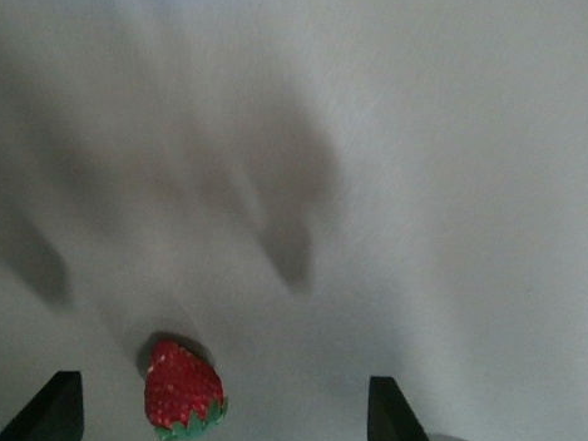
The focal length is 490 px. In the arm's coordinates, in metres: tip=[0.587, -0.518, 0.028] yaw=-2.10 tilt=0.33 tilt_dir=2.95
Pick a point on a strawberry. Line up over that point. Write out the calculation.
Strawberry: at (184, 399)
Going straight down, the gripper lands at: (221, 345)
Offset right in the image ≈ -0.015 m
Offset up in the image ≈ -0.003 m
Image right, in the arm's axes = (cos(yaw), sin(yaw)) = (cos(-2.10), sin(-2.10)) = (-0.505, -0.863)
Image up, in the arm's axes = (-sin(yaw), cos(yaw)) = (0.863, -0.505)
Move = offset right × image right + offset up × image up = -0.015 × (-0.505, -0.863) + (-0.003) × (0.863, -0.505) = (0.005, 0.014) m
New position = tip + move = (0.587, -0.518) + (0.005, 0.014) = (0.592, -0.504) m
Length of the move = √(0.005² + 0.014²) = 0.015 m
Lined up to begin with (within 0.02 m)? 0.015 < 0.02, so yes
